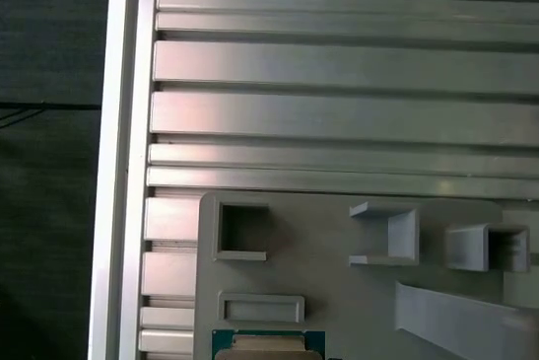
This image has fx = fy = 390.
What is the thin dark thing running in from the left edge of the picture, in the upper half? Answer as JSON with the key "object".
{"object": "cable"}

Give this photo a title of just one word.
Workbench

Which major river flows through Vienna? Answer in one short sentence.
The Danube flows through Vienna.

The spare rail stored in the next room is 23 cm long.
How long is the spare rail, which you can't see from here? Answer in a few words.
23 cm long

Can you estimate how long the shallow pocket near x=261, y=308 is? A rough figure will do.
56 mm.

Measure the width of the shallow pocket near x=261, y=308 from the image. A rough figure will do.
18 mm.

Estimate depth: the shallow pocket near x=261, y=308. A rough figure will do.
259 mm.

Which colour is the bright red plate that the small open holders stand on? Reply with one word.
Grey

